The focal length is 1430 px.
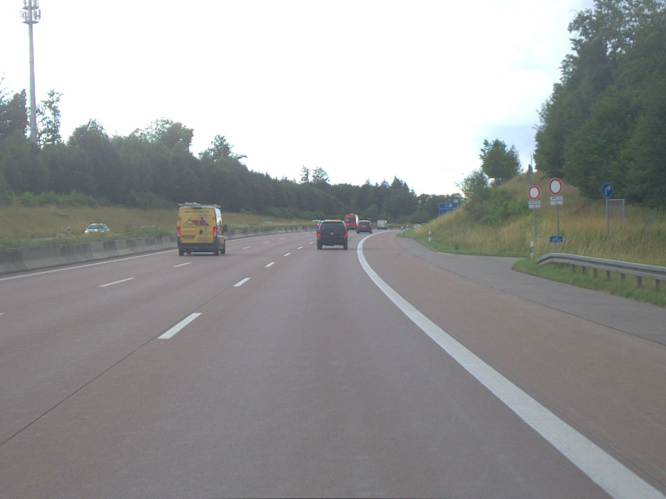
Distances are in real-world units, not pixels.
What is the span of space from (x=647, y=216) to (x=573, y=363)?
6382 centimetres

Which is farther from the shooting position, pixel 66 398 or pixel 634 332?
pixel 634 332

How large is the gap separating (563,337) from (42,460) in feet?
40.6

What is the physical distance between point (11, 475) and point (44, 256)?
43.2m

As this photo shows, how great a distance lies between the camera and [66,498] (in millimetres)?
8042

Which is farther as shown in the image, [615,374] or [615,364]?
[615,364]

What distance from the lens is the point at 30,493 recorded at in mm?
8204

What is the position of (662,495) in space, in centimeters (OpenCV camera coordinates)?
(192, 142, 833)

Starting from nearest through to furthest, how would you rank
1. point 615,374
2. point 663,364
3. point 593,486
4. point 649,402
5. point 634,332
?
point 593,486 < point 649,402 < point 615,374 < point 663,364 < point 634,332

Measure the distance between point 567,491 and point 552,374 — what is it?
270 inches

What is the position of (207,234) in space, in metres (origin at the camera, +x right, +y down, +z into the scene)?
(-6.20, -0.73, 70.12)

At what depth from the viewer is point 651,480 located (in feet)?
28.9

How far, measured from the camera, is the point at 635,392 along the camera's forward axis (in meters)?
13.6

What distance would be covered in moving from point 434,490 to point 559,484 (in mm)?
831

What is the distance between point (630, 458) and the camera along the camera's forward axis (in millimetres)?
9640

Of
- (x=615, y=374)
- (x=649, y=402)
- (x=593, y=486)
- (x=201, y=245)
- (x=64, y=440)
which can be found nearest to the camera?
(x=593, y=486)

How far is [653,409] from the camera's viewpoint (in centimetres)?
1230

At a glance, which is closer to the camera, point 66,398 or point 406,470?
point 406,470

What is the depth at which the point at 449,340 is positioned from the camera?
63.9 feet

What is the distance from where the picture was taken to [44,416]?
11.6 m

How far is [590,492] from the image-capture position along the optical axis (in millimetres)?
8399

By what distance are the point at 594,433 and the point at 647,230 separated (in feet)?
213

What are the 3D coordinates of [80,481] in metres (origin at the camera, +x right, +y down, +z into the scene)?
(-1.53, 1.40, 8.65)
